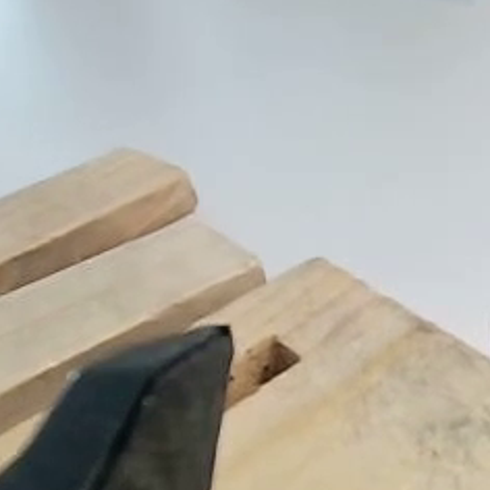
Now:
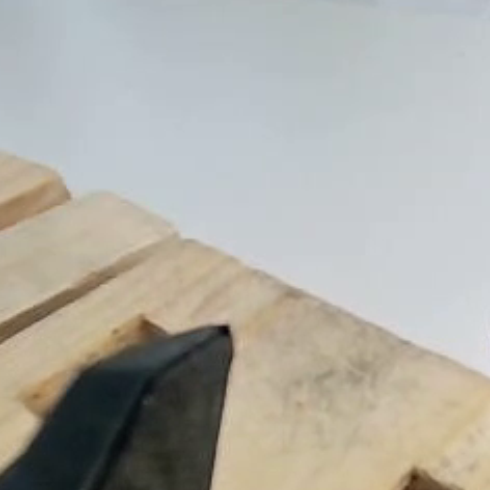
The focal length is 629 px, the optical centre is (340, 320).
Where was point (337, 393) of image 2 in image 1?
[474, 444]
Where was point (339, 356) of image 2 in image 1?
[475, 403]
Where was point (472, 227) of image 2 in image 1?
out of view
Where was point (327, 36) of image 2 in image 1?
[447, 40]
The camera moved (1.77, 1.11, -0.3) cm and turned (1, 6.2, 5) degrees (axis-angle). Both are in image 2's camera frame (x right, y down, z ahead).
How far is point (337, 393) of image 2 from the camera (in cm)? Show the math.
Match in image 1: (474, 444)
Lens distortion: small
Without the rotation = (474, 444) rotated by (-1, -6.2, -5) degrees = (415, 444)
Shift in x = 415 - 337 = 78 px
Pixels from centre = 415 - 340 = 75 px
Depth = (focal length * move right - pixels from centre * move ahead) / shift = (629 * 1.77 - 75 * (-0.3)) / 78 = (1113.33 - (-22.5)) / 78 = 1135.83 / 78 = 14.6 cm
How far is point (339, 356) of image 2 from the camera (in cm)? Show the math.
Match in image 1: (475, 403)
Lens distortion: small
Without the rotation = (475, 403) rotated by (-1, -6.2, -5) degrees = (412, 404)
Shift in x = 412 - 339 = 73 px
Pixels from centre = 412 - 340 = 72 px
Depth = (focal length * move right - pixels from centre * move ahead) / shift = (629 * 1.77 - 72 * (-0.3)) / 73 = (1113.33 - (-21.6)) / 73 = 1134.93 / 73 = 15.5 cm
